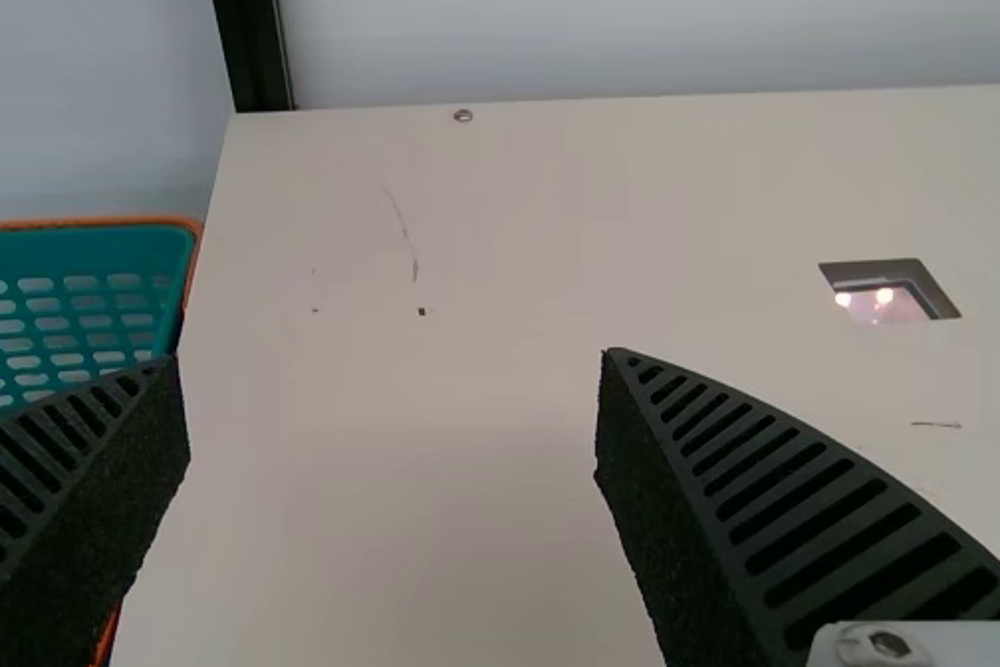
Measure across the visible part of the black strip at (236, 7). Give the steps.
Physical size ≈ 4.1 cm
Edges: (215, 12), (275, 0)
Apparent size = √((275 - 215)² + (12 - 0)²) = 61 px
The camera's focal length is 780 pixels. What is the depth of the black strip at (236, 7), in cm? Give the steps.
Depth = focal length · physical size / apparent size = 780 · 4.1 / 61 = 52.4 cm
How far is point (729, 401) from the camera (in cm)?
10.9
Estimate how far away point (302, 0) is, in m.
0.549
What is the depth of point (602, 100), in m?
0.567
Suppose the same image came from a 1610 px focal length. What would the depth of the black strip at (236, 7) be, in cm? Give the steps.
Depth = focal length · physical size / apparent size = 1610 · 4.1 / 61 = 108.2 cm
